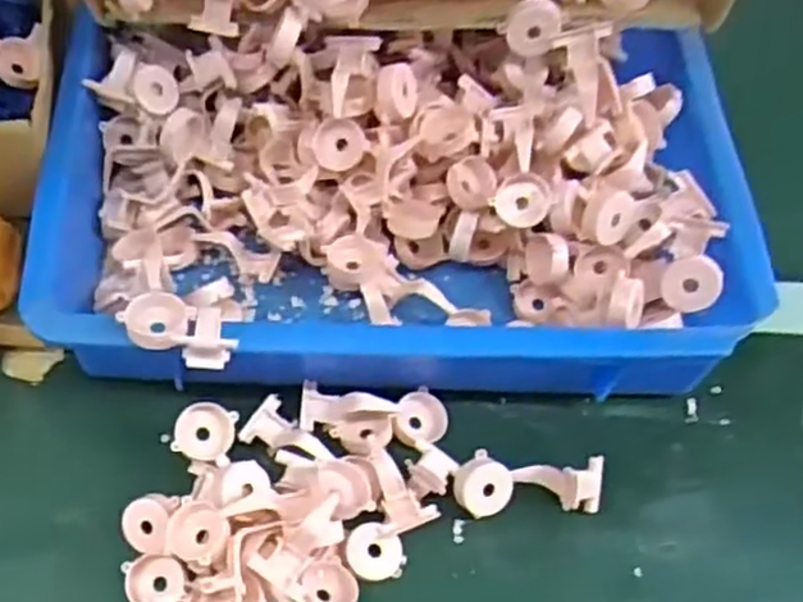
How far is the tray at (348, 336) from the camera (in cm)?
46.8
